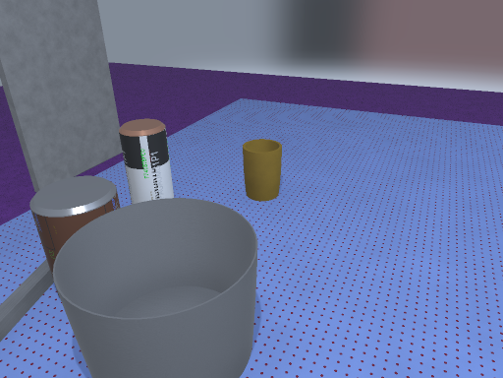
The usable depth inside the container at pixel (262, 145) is 2.7 inches.
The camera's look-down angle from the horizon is 27 deg.
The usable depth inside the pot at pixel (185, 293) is 3.9 inches.
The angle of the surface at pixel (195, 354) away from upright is 3 deg.
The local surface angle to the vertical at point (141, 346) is 2 deg.
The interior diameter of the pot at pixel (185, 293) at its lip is 5.7 inches.
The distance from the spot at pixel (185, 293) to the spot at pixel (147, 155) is 6.3 inches.
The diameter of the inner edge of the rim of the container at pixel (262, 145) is 1.9 inches.
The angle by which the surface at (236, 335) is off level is 87 deg.
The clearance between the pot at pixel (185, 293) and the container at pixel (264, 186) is 7.3 inches.
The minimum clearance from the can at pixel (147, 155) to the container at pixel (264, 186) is 4.2 inches.
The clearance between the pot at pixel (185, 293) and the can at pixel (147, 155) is 4.0 inches.
